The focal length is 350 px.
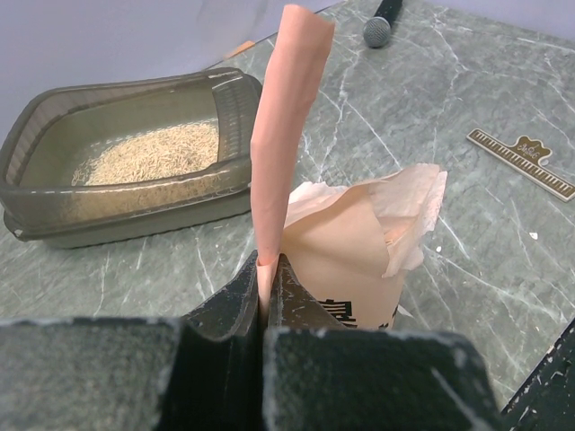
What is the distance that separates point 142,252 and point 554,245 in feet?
1.59

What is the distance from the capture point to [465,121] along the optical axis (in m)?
0.52

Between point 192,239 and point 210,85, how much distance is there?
244 mm

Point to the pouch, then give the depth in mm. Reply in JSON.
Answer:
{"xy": [346, 269], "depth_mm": 158}

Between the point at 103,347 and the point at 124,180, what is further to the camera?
the point at 124,180

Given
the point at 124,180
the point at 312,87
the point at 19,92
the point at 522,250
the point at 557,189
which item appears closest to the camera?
the point at 312,87

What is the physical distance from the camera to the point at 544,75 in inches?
22.10

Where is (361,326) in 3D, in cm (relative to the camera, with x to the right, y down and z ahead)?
(3.8, 5.5, 17.8)

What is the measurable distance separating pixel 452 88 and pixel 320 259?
1.784 ft

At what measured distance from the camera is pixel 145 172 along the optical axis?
509 millimetres

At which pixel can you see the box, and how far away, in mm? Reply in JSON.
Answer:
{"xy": [135, 206], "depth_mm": 404}

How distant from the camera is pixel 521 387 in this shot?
30.5cm

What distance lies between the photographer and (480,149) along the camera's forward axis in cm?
48.2

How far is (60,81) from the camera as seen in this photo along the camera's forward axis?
0.59m

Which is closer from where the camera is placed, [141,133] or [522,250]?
[522,250]

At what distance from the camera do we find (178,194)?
1.320 ft

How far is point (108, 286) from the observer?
16.83 inches

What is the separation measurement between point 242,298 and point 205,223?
0.39m

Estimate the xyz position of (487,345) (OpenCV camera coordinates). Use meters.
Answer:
(0.191, 0.121, 0.330)
